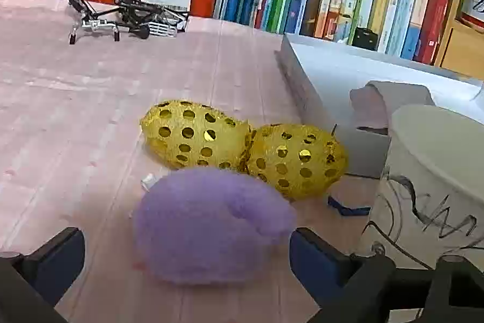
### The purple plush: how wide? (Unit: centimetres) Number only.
7.2

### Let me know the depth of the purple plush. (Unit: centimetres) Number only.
16.4

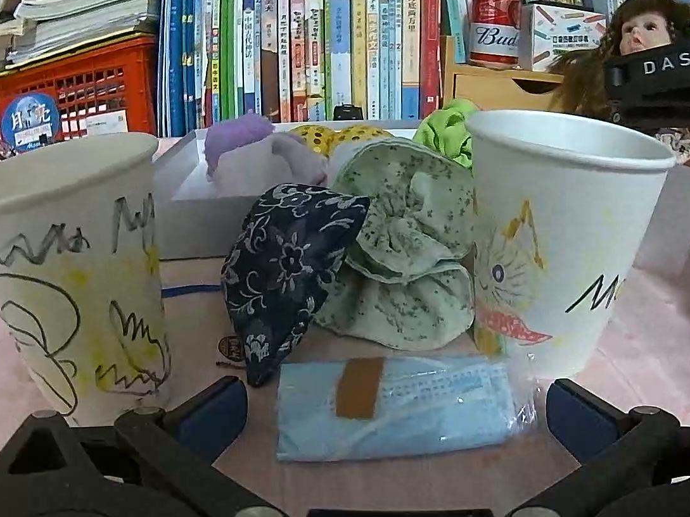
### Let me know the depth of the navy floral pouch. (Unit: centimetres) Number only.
16.4

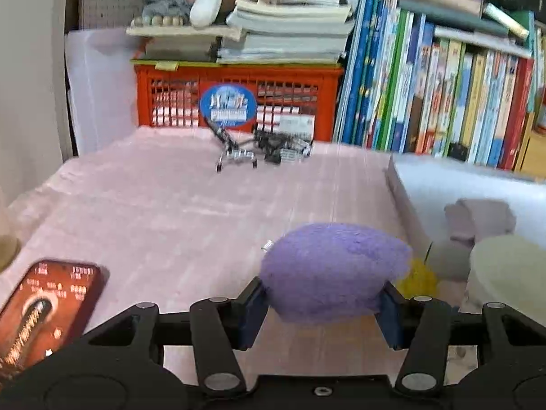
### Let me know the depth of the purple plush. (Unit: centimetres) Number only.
13.7

